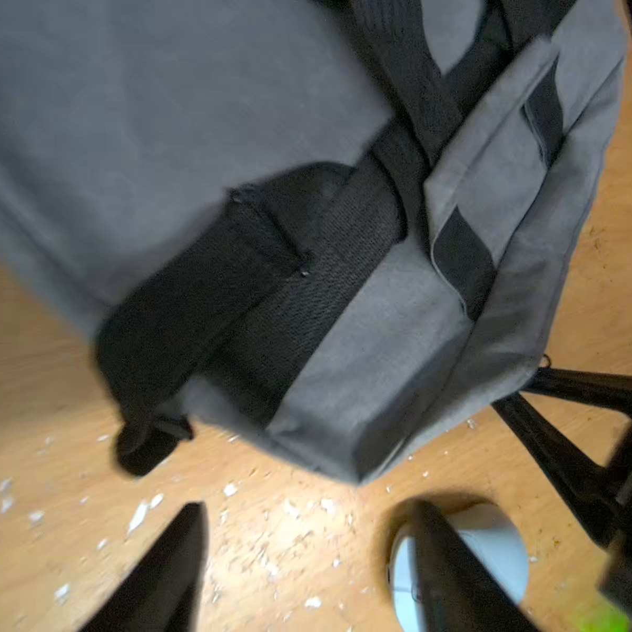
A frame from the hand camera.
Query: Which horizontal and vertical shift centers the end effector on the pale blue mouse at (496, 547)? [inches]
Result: right: 5.2in / down: 5.5in
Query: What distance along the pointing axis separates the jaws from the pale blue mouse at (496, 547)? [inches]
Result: 3.0in
